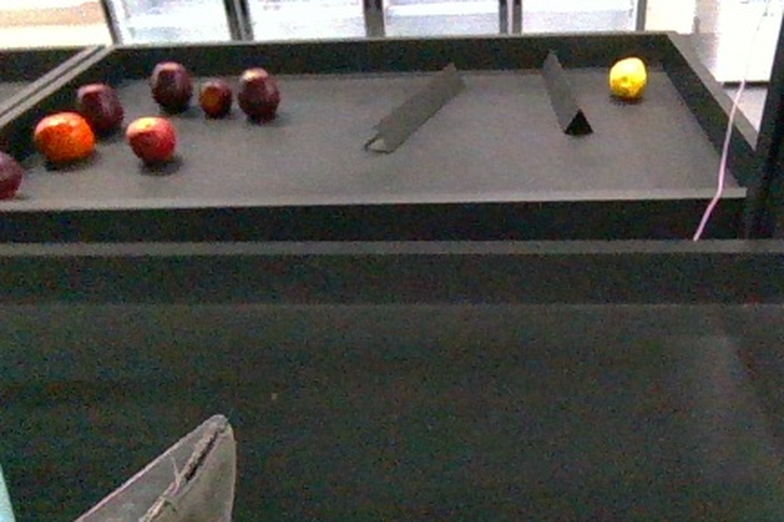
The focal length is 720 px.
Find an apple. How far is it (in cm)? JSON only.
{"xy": [151, 136], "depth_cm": 115.9}
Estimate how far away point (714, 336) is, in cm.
78.5
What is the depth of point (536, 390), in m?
0.716
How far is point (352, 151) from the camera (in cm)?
121.6
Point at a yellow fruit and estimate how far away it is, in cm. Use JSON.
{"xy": [629, 77], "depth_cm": 137.0}
